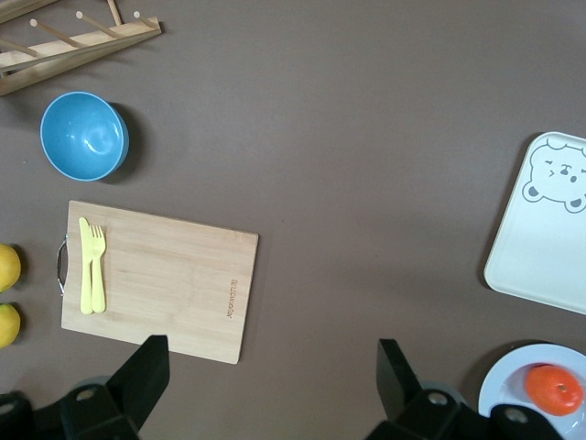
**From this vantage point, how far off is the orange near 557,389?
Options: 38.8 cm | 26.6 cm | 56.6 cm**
56.6 cm

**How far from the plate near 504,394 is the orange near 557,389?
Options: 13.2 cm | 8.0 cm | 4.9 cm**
8.0 cm

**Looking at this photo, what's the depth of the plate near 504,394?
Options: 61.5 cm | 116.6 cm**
61.5 cm

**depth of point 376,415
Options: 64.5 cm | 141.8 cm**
64.5 cm

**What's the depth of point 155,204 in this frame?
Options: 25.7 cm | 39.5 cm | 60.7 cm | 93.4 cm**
60.7 cm

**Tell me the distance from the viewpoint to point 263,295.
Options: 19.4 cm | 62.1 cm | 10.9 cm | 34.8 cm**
62.1 cm

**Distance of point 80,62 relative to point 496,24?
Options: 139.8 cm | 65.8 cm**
65.8 cm

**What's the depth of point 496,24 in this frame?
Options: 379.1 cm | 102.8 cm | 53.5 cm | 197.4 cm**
53.5 cm

